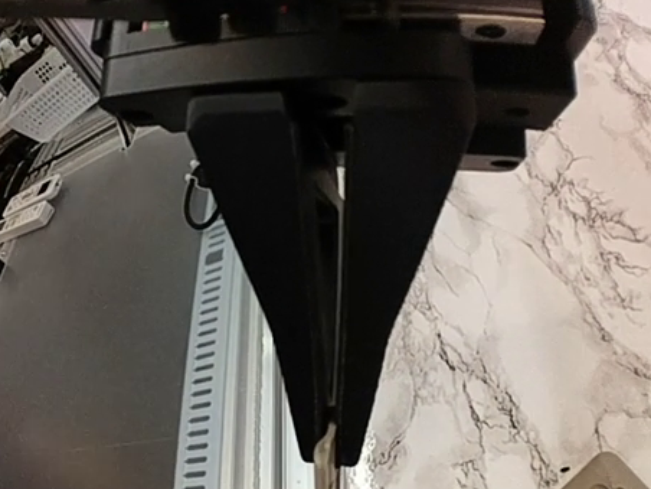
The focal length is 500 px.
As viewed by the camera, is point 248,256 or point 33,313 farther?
point 33,313

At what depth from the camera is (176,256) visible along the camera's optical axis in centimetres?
47.5

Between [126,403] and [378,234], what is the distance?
0.37 metres

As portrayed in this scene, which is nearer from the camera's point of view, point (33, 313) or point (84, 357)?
point (84, 357)

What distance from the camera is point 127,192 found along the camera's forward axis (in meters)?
0.60

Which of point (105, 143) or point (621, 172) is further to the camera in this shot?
point (105, 143)

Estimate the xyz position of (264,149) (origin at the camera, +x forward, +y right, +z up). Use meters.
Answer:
(0.083, -0.010, 0.016)

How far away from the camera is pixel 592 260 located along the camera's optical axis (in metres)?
0.31

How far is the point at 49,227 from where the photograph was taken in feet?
2.10

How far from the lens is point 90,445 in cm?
36.1

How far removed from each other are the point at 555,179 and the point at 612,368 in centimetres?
16.1

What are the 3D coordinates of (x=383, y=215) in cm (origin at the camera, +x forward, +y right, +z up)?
(8.3, 1.0, 0.5)

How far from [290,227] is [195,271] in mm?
381

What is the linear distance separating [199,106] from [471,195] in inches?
13.07

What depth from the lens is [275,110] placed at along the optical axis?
3.16 inches

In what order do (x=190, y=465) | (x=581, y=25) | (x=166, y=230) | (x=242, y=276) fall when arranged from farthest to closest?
(x=166, y=230) > (x=242, y=276) > (x=190, y=465) > (x=581, y=25)

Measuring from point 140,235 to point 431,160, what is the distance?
0.50 m

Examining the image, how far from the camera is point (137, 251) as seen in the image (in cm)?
50.7

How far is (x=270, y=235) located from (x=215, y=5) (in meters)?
0.04

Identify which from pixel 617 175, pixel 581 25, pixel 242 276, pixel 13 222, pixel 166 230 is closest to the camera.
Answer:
pixel 581 25

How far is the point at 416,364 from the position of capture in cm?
31.2

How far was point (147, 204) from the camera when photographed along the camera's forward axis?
560 millimetres

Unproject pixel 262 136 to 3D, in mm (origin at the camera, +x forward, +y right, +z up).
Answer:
(82, -10, 18)
